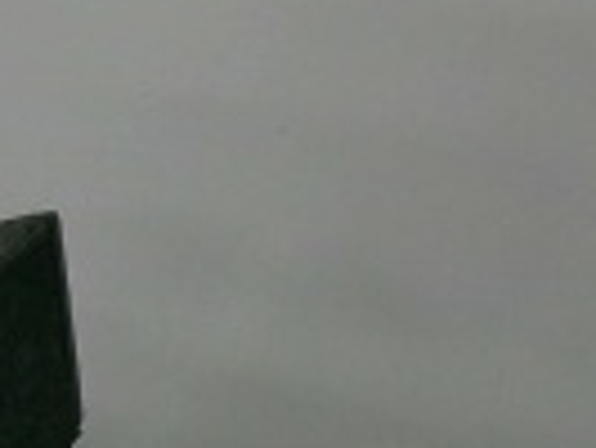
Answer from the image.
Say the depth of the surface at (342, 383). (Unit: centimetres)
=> 11.7 centimetres.
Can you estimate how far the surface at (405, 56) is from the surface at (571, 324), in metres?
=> 0.049 metres.
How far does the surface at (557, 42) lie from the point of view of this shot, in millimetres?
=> 140 millimetres.
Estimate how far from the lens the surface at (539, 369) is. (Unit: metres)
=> 0.114 metres.
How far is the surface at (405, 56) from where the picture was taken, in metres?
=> 0.143 metres.
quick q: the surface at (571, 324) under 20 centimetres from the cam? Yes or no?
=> Yes.
